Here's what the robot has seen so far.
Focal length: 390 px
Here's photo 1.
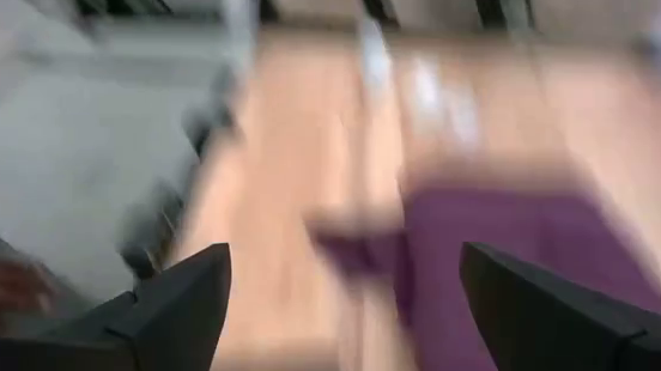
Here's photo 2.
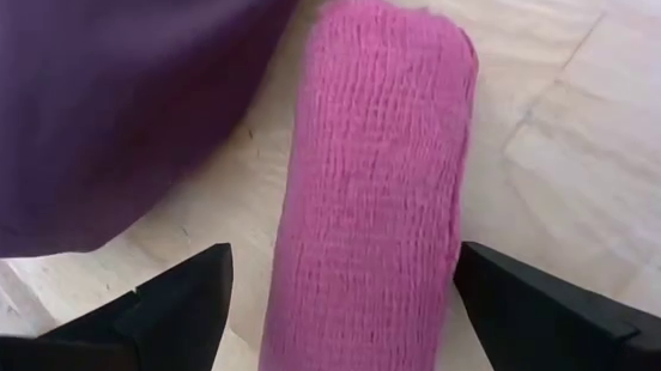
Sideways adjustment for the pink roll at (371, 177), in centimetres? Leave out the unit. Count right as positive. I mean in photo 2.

0.4

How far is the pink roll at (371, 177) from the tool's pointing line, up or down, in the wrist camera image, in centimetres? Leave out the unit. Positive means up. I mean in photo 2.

2.9

